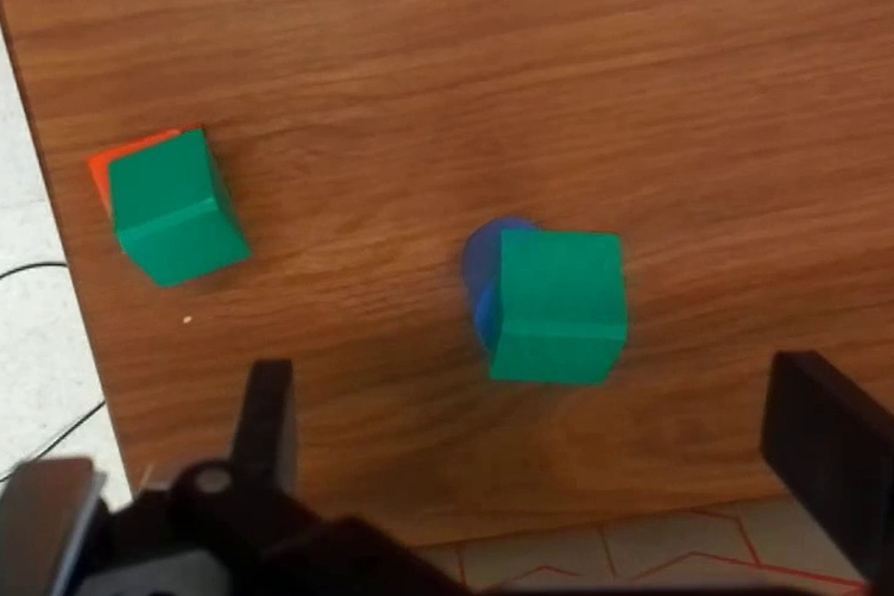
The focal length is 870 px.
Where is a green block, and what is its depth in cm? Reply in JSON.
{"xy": [182, 240], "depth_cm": 25.5}
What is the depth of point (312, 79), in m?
0.28
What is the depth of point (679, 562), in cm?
31.4
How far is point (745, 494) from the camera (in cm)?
32.1
